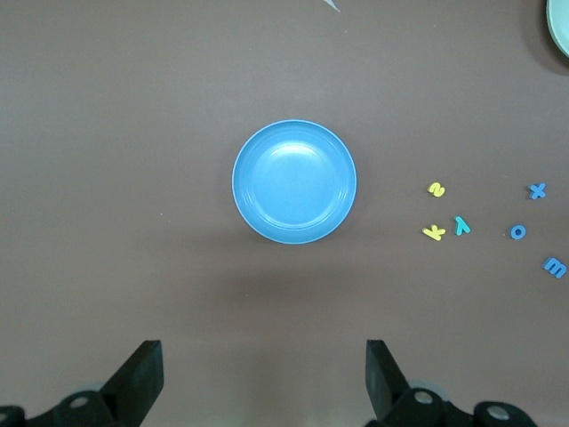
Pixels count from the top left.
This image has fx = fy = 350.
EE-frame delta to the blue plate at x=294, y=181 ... 0.022 meters right; 0.085 meters up; 0.407 meters forward
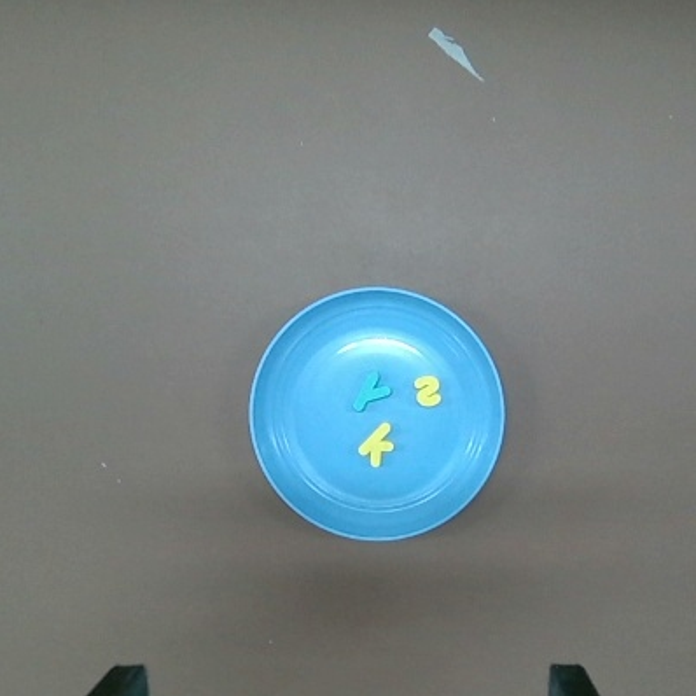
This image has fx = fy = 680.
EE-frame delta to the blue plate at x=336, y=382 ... 0.035 meters left; 0.062 meters up; 0.380 meters forward
